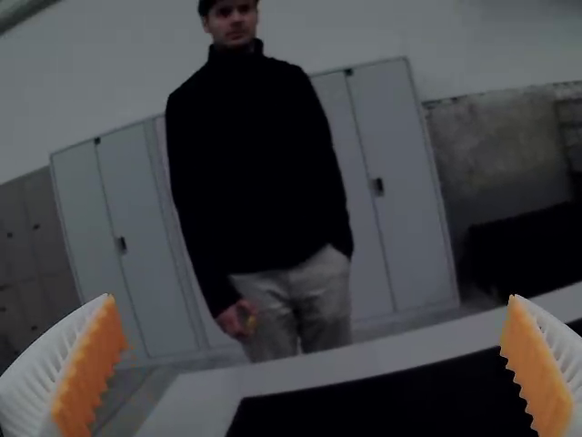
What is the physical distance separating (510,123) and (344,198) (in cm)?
301.0

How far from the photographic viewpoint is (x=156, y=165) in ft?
11.862

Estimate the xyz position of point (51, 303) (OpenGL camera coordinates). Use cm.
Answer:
(-236.0, -67.3, -381.4)

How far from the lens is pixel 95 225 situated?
369.5cm

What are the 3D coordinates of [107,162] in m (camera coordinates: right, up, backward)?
(-1.656, 0.514, -3.625)

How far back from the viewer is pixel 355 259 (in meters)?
3.678

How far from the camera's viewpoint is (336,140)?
3.555 metres

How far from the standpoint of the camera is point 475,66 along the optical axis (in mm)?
3886

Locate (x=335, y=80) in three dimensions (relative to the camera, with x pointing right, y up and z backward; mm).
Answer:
(129, 1059, -3489)

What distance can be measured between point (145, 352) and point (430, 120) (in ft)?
10.020

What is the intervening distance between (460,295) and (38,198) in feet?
12.107

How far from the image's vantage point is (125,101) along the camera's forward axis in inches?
145.31

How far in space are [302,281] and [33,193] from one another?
3.359m

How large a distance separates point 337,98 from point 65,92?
7.674 ft

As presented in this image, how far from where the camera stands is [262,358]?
1471 millimetres

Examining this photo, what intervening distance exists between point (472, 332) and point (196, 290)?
2975 millimetres

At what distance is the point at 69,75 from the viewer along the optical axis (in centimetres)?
364.7

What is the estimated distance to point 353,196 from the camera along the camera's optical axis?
11.842ft
